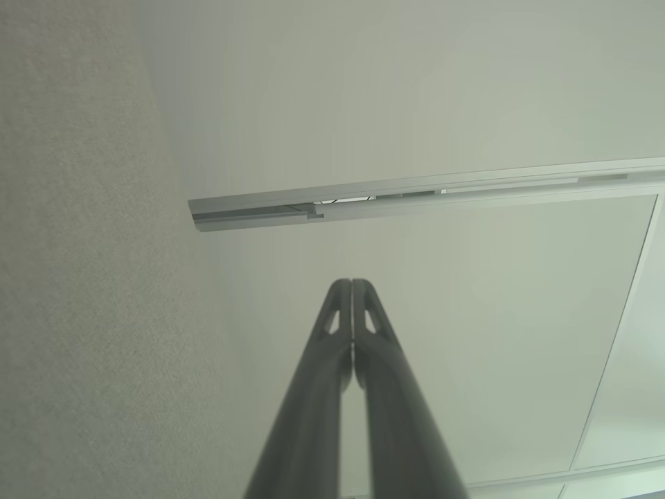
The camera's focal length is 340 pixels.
**Of the two, pixel x=634, y=48 and pixel x=643, y=452, which is closest to the camera? Reply in plain English.**
Pixel x=634, y=48, by the look of it.

**What depth does the camera see pixel x=285, y=125 at? A rough figure will do. Reply in plain English.**
Its depth is about 0.63 m.

**How far is pixel x=537, y=114 from me, looking through this camera? A rough figure will do. Reply in plain English.**
It's 0.63 m away.

**Which one is closer to the lens, pixel x=499, y=309 or pixel x=409, y=39, in this image? Reply in plain English.**
Pixel x=409, y=39, by the look of it.

**Give me the depth of pixel x=578, y=57. A rough figure will do. Reply in plain English.**
0.59 m.

